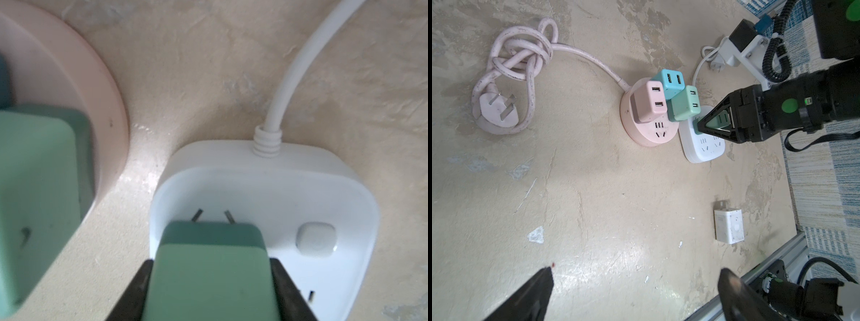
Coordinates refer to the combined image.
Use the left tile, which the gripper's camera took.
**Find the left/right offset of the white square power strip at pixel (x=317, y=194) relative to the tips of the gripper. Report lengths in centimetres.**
4.4 cm to the right

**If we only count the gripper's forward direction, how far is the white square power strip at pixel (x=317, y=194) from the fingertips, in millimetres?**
15 mm

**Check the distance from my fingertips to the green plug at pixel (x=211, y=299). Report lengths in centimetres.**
2.4 cm

